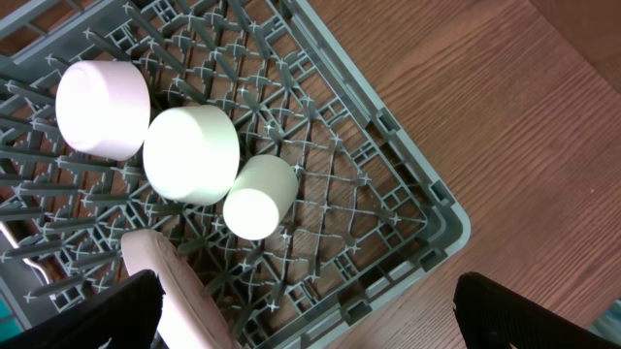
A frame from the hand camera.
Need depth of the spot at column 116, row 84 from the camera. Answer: 13.0 in
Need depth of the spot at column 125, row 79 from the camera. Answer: 13.3 in
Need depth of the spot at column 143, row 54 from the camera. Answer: 17.2 in
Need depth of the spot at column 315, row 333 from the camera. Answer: 13.5 in
